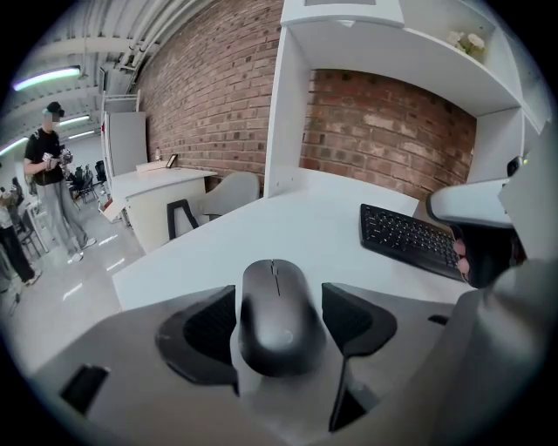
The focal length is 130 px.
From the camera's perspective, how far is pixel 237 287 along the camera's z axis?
125mm

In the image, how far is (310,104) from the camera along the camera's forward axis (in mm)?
449

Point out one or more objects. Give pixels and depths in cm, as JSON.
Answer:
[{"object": "dark grey computer mouse", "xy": [277, 313], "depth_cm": 7.4}]

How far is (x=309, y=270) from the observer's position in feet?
0.507

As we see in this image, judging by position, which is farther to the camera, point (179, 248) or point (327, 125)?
point (327, 125)

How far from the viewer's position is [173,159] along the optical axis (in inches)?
38.78

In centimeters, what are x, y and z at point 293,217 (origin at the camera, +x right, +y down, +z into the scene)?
(3.0, -0.9, 27.5)

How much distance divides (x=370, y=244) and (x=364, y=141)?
470 mm

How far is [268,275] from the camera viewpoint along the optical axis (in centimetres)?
10.3

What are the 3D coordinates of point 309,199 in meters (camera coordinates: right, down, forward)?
(0.095, -0.070, 0.398)

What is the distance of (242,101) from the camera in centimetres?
56.0

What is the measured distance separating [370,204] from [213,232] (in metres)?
0.525

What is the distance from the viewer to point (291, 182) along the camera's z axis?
0.505 metres

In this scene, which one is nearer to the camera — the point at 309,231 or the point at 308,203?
the point at 309,231

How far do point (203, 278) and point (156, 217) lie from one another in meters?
0.707

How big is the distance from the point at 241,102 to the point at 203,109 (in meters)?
0.366

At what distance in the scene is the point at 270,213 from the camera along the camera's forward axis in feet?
0.922

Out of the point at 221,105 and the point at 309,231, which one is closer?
the point at 309,231
